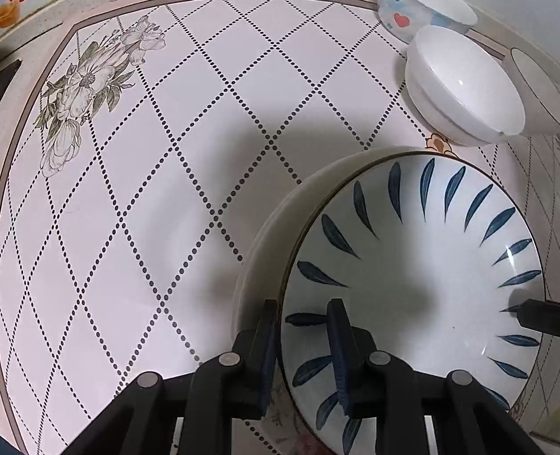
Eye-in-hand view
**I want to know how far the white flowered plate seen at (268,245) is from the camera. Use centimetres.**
12.3cm.

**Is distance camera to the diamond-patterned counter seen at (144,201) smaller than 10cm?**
No.

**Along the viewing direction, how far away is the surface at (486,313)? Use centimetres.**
13.4cm.

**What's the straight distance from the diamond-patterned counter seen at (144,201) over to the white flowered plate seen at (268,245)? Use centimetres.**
9.6cm.

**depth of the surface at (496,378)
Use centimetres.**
11.5cm.

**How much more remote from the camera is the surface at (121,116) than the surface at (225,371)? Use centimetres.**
10.4cm.

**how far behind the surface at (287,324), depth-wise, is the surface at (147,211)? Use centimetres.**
4.4cm.

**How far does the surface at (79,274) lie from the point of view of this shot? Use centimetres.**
14.9cm.

